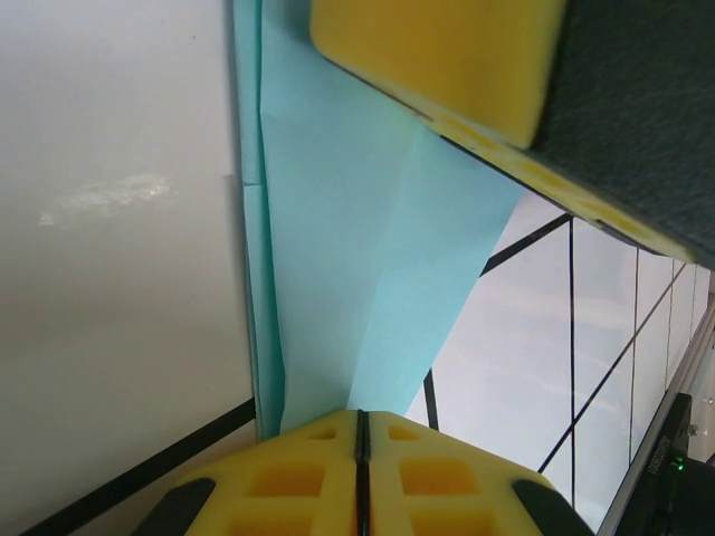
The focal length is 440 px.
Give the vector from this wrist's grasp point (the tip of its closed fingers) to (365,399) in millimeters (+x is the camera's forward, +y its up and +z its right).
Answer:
(8, 5, 1)

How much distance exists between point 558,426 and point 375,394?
12.8 centimetres

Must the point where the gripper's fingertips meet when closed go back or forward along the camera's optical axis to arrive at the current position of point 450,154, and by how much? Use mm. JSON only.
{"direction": "forward", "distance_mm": 18}

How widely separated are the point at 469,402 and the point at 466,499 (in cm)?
7.9

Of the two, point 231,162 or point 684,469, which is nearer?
point 231,162

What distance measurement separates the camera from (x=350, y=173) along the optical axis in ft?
0.291

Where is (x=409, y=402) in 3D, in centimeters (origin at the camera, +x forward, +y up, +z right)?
(11.2, -3.4, 1.4)

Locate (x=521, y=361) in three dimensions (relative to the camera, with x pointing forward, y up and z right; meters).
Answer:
(0.158, -0.032, 0.059)

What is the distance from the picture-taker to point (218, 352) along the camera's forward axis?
74 millimetres

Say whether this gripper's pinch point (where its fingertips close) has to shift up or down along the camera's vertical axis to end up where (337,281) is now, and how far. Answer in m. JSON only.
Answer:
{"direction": "up", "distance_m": 0.032}

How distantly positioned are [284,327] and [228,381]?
0.014 metres

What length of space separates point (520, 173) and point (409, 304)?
4.3 cm

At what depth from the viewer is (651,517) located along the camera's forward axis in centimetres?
32.7

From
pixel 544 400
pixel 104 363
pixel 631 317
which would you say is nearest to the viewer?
pixel 104 363

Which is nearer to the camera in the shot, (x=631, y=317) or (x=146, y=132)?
(x=146, y=132)

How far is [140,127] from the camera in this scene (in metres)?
0.061

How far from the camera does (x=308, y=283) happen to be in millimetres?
85

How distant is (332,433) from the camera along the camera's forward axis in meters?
0.081

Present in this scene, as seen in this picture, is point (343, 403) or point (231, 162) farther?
point (343, 403)

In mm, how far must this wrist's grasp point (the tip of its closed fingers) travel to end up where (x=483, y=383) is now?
60

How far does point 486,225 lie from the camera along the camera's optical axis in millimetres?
129

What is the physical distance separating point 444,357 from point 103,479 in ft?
0.279

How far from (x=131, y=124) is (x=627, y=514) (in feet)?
1.228

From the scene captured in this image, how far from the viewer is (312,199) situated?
0.082 metres

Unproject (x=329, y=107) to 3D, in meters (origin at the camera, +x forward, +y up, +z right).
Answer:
(0.083, 0.031, -0.005)

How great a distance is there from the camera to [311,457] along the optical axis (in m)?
0.071

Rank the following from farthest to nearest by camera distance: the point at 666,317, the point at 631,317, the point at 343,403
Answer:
the point at 666,317, the point at 631,317, the point at 343,403
